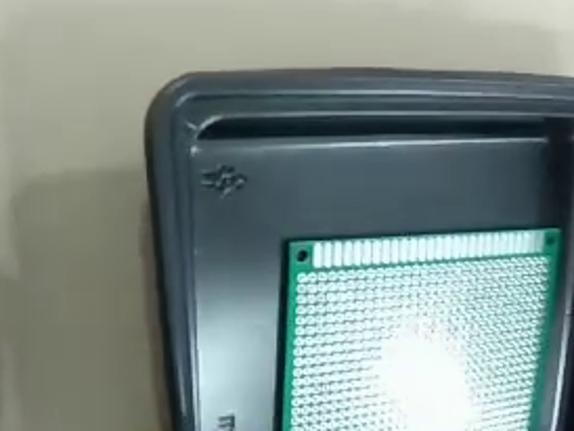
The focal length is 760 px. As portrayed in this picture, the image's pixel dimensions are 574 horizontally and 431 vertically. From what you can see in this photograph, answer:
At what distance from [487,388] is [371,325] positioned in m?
0.04

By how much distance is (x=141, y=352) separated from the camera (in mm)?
162

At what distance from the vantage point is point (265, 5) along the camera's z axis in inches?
6.34

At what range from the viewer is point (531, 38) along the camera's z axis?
192mm

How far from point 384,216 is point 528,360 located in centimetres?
6.5

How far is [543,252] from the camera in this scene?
0.642 feet

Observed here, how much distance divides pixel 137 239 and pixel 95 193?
0.044ft

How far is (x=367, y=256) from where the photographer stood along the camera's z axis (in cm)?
17.5

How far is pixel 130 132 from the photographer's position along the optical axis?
0.504 ft

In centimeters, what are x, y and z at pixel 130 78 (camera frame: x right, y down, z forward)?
(-3.2, -2.9, 15.2)

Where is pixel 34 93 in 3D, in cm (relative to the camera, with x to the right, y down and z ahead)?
(-5.0, -2.5, 14.4)

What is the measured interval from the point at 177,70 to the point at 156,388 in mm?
70

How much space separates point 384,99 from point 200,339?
0.06 m

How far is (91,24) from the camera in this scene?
5.77 inches

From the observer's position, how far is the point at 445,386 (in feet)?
0.62

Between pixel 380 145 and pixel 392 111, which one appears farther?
pixel 380 145

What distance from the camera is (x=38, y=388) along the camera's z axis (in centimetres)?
15.4

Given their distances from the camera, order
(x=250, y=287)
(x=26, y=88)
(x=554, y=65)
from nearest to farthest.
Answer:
(x=26, y=88) < (x=250, y=287) < (x=554, y=65)

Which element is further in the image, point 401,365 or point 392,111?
point 401,365

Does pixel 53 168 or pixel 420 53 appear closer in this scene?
pixel 53 168

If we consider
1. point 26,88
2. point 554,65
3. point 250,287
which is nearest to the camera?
point 26,88

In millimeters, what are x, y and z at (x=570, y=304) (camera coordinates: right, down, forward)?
(80, 24, 201)

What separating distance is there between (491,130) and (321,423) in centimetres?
8.2
